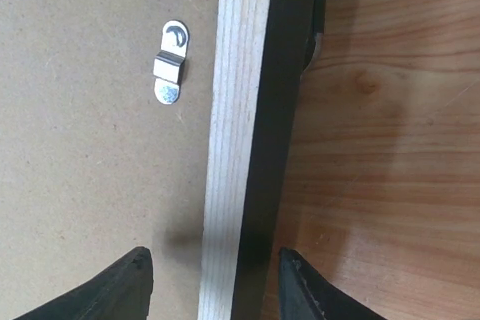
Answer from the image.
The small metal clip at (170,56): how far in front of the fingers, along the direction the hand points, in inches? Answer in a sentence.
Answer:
Ignoring sideways offset, the small metal clip at (170,56) is ahead of the fingertips along the approach axis by 1.3 inches.
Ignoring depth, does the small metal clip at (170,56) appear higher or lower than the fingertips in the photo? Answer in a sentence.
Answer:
The small metal clip at (170,56) is higher in the photo.
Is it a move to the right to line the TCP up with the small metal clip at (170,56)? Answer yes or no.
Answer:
No.
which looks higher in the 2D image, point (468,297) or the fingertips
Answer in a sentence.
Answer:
The fingertips are higher in the 2D image.
